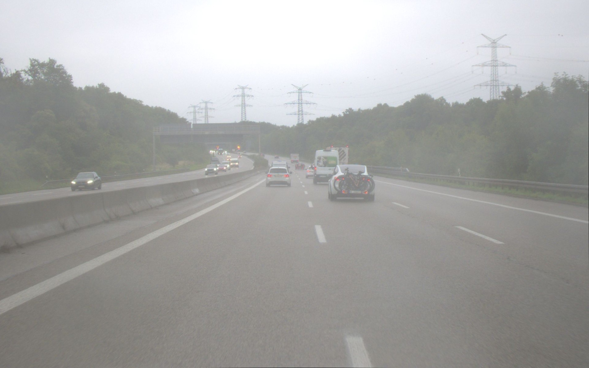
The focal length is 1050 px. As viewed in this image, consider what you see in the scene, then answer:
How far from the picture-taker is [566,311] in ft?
37.5

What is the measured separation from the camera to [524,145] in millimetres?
75239

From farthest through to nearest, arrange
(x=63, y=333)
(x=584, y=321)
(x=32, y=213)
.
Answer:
(x=32, y=213), (x=584, y=321), (x=63, y=333)

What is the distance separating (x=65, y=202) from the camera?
23.1 metres

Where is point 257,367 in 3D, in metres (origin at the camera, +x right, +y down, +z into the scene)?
(-0.27, 1.43, 8.09)

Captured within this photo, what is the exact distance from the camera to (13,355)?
27.8 ft

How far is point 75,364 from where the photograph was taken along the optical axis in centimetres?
808

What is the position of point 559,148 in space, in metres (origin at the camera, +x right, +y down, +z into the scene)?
(15.77, -1.86, 62.12)

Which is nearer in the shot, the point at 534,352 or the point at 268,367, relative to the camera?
the point at 268,367

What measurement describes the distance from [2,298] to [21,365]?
162 inches

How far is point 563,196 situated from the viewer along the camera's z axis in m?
46.4

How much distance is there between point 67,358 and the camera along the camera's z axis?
846 centimetres

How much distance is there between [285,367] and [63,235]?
48.0 ft

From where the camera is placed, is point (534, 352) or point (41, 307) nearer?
point (534, 352)

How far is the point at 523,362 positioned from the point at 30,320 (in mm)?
4941

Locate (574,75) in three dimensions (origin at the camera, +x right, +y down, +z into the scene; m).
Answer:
(16.79, -6.19, 62.65)

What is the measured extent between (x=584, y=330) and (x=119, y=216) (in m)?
20.3

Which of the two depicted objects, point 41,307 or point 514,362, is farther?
point 41,307

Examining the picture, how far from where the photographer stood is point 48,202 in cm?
2161

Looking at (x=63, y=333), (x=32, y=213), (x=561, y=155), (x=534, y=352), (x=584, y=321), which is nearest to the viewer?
(x=534, y=352)

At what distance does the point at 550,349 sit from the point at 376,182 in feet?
113

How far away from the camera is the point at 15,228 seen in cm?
1905

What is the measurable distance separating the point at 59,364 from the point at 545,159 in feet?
201
